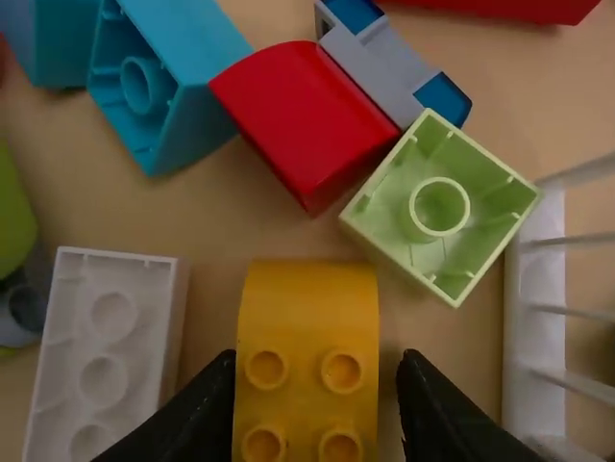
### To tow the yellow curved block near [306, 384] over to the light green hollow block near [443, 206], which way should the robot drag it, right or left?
Right.

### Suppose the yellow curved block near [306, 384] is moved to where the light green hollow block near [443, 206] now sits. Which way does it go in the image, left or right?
Right.

